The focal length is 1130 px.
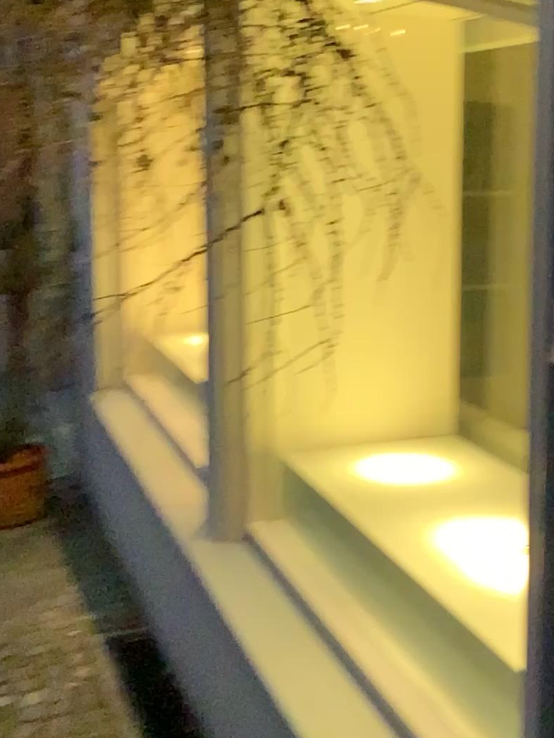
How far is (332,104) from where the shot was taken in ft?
6.45

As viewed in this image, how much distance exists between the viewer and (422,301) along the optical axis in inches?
108

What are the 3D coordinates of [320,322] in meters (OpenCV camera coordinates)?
(0.11, -0.11, 2.72)

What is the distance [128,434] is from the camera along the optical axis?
3.67 metres

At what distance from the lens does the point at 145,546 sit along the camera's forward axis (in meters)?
3.30

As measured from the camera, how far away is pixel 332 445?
2840 mm

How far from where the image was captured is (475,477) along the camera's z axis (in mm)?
2466

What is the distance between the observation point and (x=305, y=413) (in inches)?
111

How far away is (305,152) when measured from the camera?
201 cm

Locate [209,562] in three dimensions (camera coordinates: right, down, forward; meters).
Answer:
(-0.16, 0.45, 2.73)

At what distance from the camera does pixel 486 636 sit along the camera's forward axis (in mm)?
1855

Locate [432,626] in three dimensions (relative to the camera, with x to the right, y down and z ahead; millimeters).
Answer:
(271, 443, 2004)
